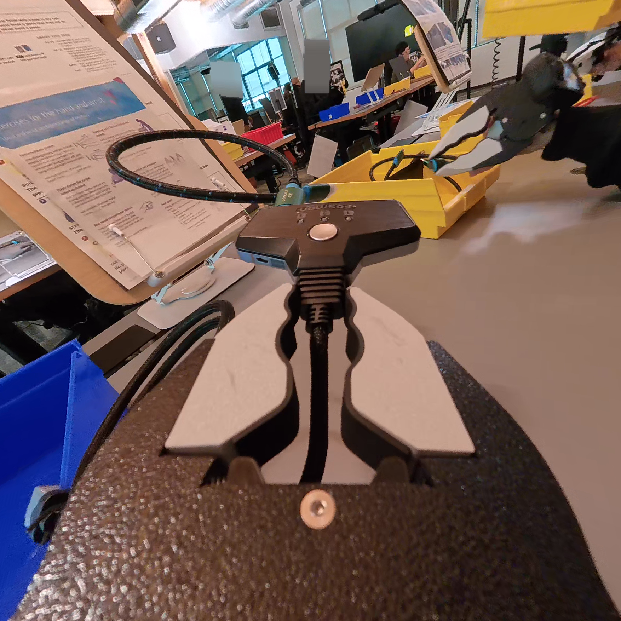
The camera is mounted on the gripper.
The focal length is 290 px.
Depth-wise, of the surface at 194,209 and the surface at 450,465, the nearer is the surface at 450,465.
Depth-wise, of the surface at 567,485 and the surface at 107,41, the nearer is the surface at 567,485.
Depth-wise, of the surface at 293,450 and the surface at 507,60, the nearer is the surface at 293,450.
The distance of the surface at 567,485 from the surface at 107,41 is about 82.2 centimeters.
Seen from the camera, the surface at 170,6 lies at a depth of 439.6 centimeters.
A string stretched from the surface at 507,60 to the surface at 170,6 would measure 514.7 centimeters.
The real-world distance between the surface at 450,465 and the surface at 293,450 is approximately 22.8 centimeters.
